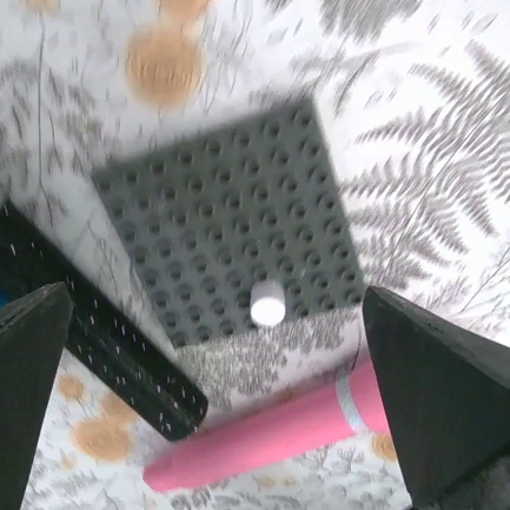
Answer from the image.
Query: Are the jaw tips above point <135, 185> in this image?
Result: No
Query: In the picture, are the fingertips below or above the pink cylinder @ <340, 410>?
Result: Above
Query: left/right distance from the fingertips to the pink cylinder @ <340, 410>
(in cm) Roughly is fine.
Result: Right by 8 cm
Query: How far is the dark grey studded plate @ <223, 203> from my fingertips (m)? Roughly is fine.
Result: 0.14 m
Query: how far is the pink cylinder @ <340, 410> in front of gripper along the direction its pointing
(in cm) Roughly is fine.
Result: 3 cm
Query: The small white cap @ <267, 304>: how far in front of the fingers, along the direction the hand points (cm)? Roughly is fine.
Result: 7 cm
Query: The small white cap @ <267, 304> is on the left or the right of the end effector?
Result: Right
